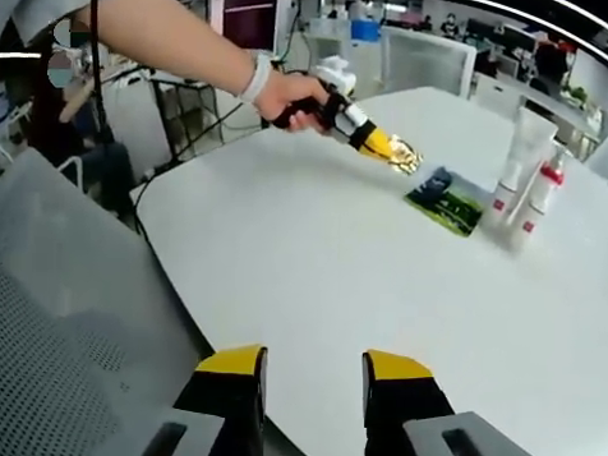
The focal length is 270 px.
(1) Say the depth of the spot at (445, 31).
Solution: Around 363.0 cm.
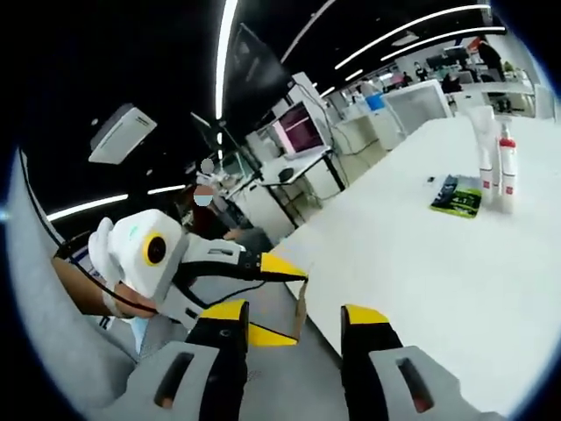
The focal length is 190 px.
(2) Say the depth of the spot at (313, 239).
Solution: Around 50.0 cm.
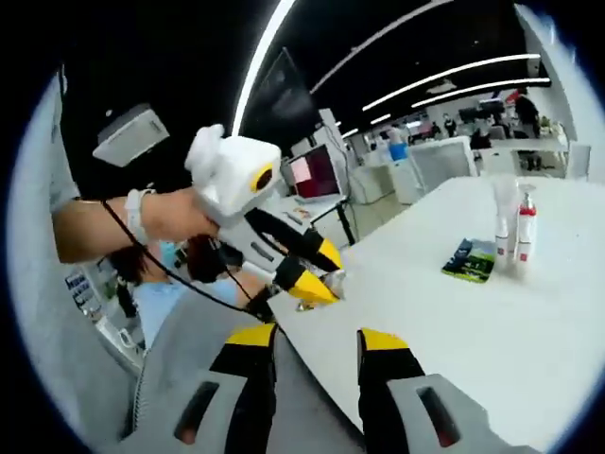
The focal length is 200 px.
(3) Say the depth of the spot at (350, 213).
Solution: Around 374.6 cm.
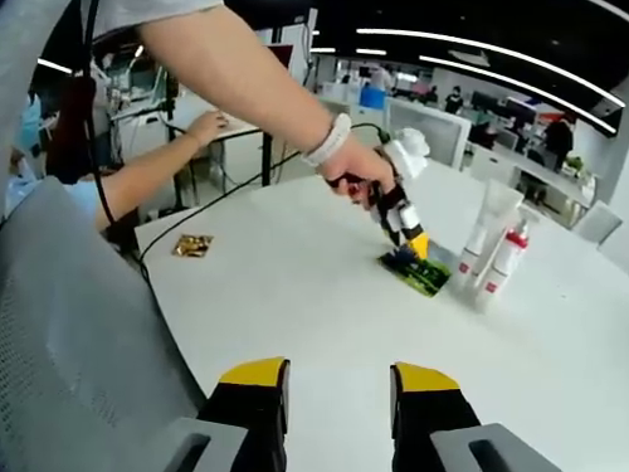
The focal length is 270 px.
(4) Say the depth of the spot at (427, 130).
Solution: Around 112.0 cm.
